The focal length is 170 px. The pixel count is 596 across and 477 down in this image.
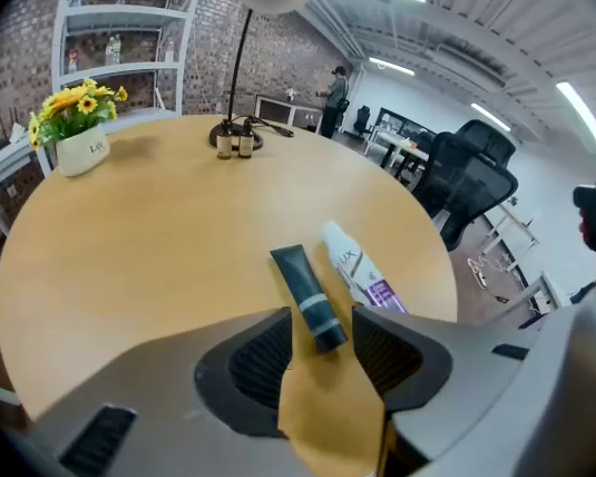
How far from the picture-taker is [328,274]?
0.627 feet

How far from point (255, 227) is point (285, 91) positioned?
3803 millimetres

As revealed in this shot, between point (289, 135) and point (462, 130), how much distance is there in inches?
34.82

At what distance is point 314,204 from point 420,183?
89.9 cm

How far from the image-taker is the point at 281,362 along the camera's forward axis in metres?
0.09

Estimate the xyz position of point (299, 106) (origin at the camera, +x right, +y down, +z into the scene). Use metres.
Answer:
(-0.029, -2.023, 2.140)

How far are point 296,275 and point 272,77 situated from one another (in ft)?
11.54

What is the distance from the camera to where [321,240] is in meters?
0.23

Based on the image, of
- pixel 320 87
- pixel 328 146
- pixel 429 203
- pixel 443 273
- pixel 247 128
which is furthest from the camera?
pixel 320 87

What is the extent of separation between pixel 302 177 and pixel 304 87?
4.18m

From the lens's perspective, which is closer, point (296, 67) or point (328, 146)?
point (328, 146)

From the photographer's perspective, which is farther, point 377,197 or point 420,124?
point 420,124

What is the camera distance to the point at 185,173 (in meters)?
0.27

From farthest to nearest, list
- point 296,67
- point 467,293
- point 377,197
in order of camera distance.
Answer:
1. point 296,67
2. point 467,293
3. point 377,197

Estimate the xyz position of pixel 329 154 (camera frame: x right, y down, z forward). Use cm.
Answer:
(10.1, -28.1, 51.2)

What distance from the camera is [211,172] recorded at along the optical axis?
0.943ft

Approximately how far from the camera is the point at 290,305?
0.518 feet

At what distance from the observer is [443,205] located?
2.440 ft

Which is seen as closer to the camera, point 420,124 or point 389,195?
point 389,195

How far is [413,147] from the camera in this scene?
1.74 metres

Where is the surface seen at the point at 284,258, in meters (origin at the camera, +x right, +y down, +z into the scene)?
(-0.014, 0.021, 0.181)

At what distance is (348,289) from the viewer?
0.18m

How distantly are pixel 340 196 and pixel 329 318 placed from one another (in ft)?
0.82
